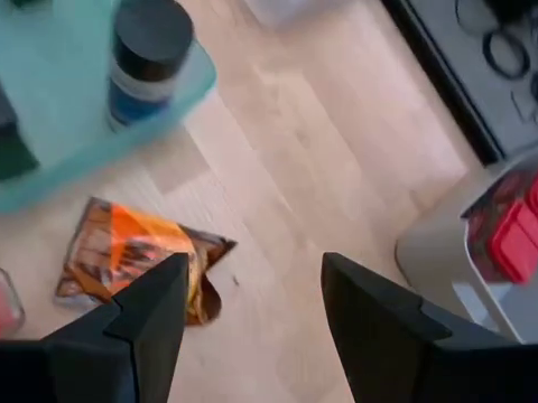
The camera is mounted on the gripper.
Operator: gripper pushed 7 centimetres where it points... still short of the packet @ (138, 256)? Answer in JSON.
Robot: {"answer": true}
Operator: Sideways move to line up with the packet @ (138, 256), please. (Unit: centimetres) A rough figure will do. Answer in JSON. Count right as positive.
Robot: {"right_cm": -7}
